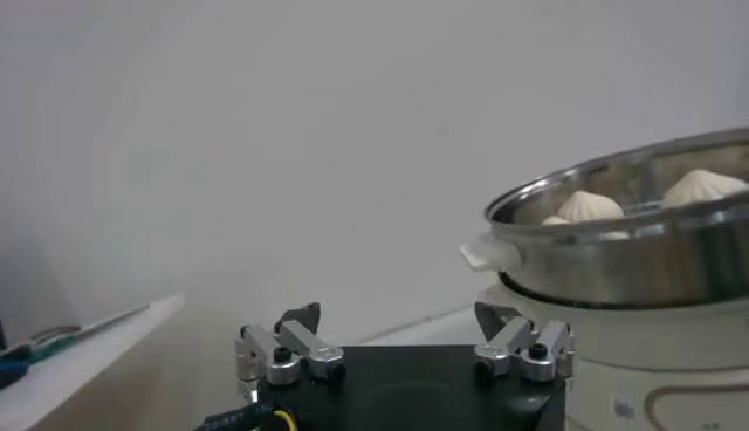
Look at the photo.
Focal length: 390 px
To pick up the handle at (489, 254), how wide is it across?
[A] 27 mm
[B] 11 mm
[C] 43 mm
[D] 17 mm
C
